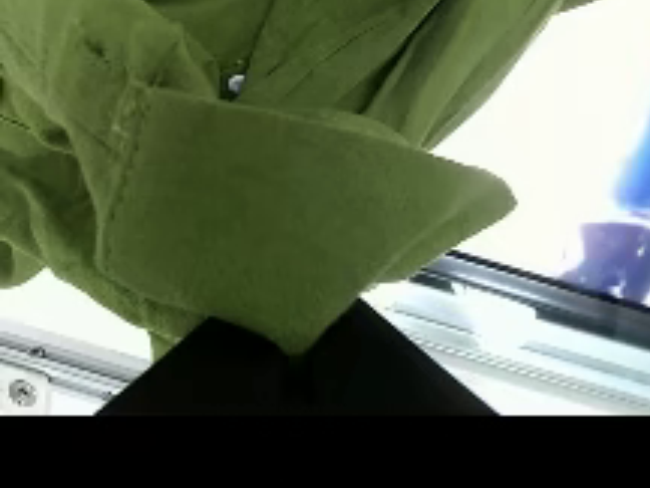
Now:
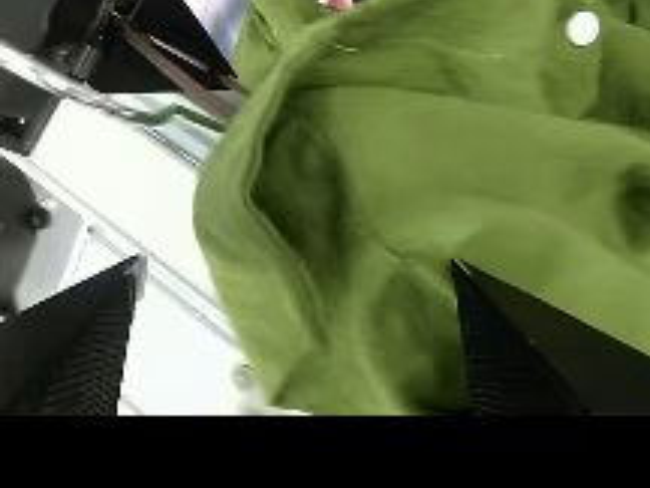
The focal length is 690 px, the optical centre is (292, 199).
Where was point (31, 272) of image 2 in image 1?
out of view
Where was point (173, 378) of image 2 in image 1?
out of view
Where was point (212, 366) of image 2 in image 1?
out of view
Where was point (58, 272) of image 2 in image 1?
out of view
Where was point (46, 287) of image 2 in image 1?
out of view
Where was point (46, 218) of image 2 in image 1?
out of view
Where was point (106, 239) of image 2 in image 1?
out of view
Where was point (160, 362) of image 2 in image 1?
out of view
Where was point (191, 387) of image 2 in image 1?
out of view
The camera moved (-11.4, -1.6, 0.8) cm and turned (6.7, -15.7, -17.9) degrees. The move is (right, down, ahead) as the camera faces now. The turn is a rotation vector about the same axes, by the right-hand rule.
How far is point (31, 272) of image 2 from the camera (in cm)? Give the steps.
Match in image 1: out of view, so can't triangulate
Depth: about 61.6 cm
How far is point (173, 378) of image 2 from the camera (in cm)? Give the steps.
Match in image 1: out of view, so can't triangulate
Depth: about 56.6 cm
